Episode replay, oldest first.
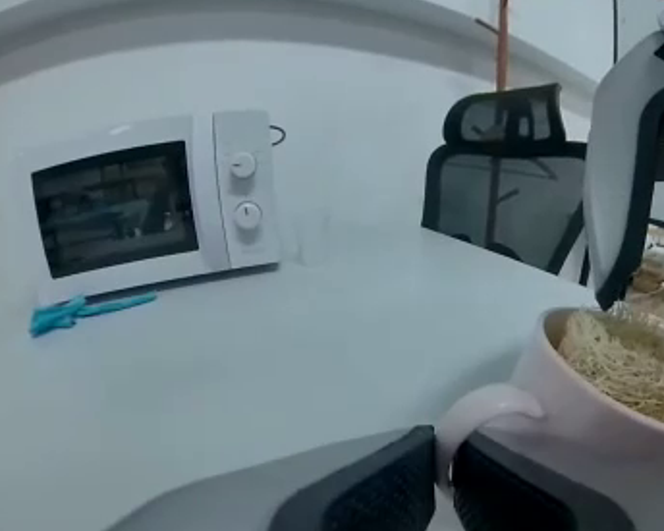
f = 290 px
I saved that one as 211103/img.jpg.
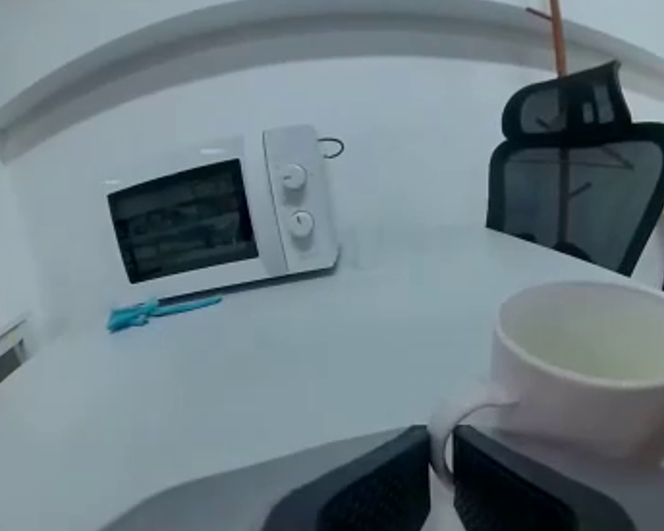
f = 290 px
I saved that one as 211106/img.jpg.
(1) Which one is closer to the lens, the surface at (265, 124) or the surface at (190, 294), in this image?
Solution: the surface at (190, 294)
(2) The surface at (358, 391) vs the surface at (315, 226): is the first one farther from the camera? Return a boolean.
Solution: false
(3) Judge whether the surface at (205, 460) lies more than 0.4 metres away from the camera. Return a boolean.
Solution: false
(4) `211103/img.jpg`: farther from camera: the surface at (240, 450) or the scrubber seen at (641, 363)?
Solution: the surface at (240, 450)
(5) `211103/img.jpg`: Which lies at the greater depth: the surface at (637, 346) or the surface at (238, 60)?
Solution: the surface at (238, 60)
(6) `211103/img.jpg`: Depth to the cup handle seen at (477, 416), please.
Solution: 0.082 metres
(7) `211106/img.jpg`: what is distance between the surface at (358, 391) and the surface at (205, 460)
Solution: 0.121 metres
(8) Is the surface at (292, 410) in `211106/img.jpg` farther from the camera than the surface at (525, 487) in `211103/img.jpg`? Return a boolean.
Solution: true
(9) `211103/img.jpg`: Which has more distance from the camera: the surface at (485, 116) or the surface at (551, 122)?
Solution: the surface at (485, 116)
